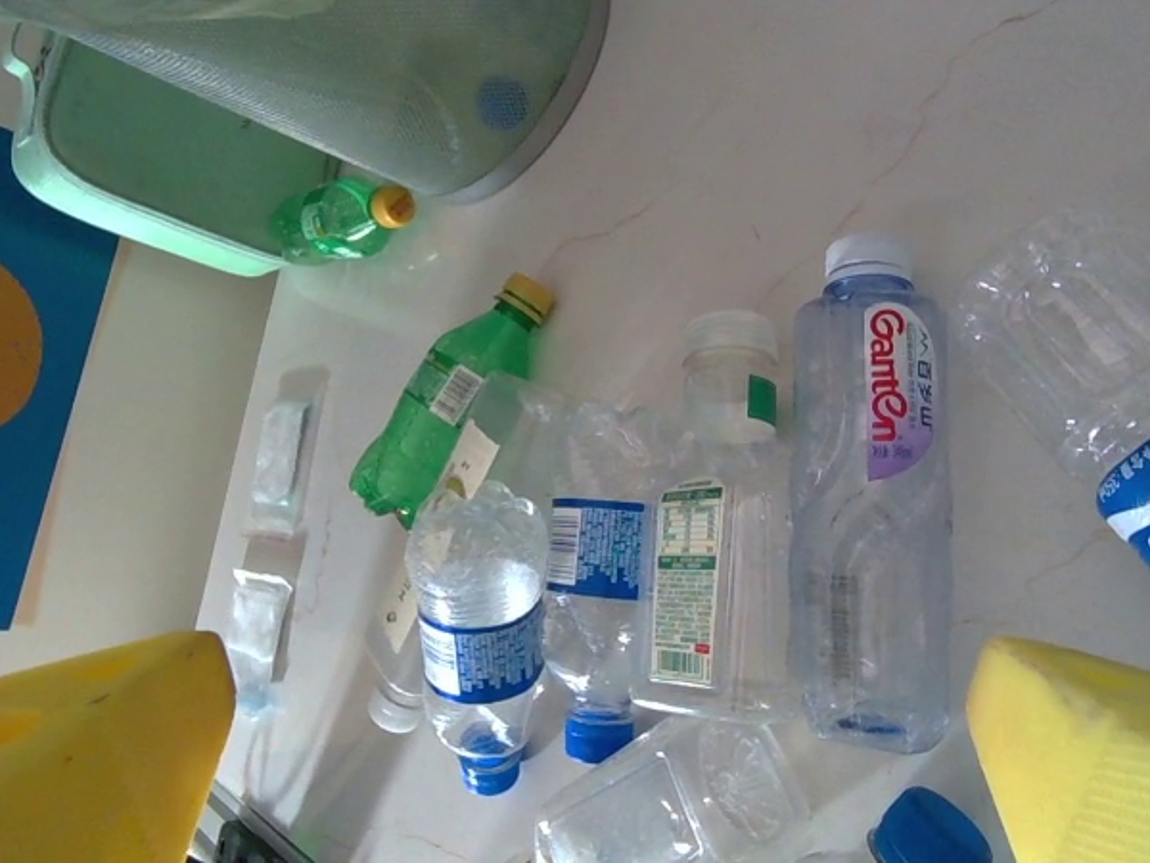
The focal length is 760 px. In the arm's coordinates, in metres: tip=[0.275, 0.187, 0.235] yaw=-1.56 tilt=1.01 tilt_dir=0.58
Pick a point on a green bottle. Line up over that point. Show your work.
Green bottle: pixel (395, 474)
Where the gripper would land: (1026, 667)
Offset right in the picture ~ -0.290 m
Offset up in the picture ~ 0.099 m
Picture right, in the arm's axes = (cos(yaw), sin(yaw)) = (cos(-1.56), sin(-1.56)) = (0.011, -1.000)
Picture up, in the arm's axes = (-sin(yaw), cos(yaw)) = (1.000, 0.011)
Move = offset right * picture right + offset up * picture up = -0.290 * (0.011, -1.000) + 0.099 * (1.000, 0.011) = (0.096, 0.291) m
Target = tip + move = (0.275, 0.187) + (0.096, 0.291) = (0.371, 0.478) m
Length of the move = sqrt(0.096**2 + 0.291**2) = 0.306 m
Lined up already (within 0.02 m)? 0.306 >= 0.02, so no
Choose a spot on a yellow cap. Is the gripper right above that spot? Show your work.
Yellow cap: pixel (524, 292)
Where the gripper would land: (1026, 667)
Offset right in the picture ~ -0.226 m
Offset up in the picture ~ 0.204 m
Picture right, in the arm's axes = (cos(yaw), sin(yaw)) = (cos(-1.56), sin(-1.56)) = (0.011, -1.000)
Picture up, in the arm's axes = (-sin(yaw), cos(yaw)) = (1.000, 0.011)
Move = offset right * picture right + offset up * picture up = -0.226 * (0.011, -1.000) + 0.204 * (1.000, 0.011) = (0.202, 0.228) m
Target = tip + move = (0.275, 0.187) + (0.202, 0.228) = (0.477, 0.415) m
Length of the move = sqrt(0.202**2 + 0.228**2) = 0.305 m
Lined up (within 0.02 m)? 0.305 >= 0.02, so no
